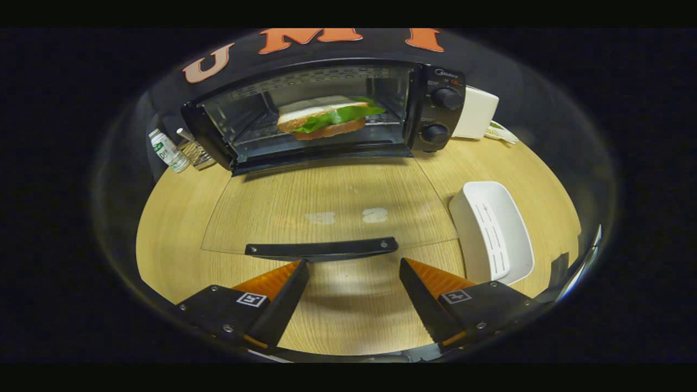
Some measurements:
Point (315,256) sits 0.180 m from the camera.
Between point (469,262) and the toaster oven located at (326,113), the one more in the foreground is point (469,262).
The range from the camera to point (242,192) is 0.251 m.
